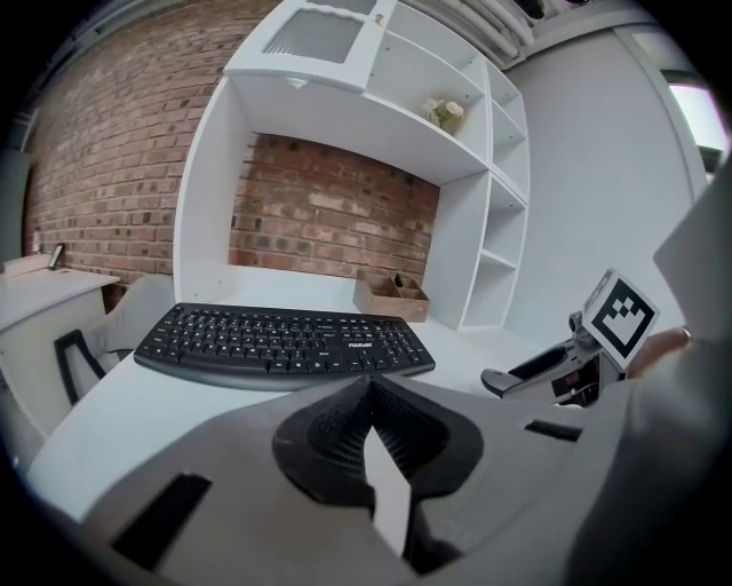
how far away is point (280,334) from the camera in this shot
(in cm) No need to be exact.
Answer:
23
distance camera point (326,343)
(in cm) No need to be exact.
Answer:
24
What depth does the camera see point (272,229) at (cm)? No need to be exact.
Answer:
52
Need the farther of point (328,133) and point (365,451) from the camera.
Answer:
point (328,133)
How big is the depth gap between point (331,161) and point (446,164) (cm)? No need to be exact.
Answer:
8
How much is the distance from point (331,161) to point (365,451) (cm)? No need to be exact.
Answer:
73
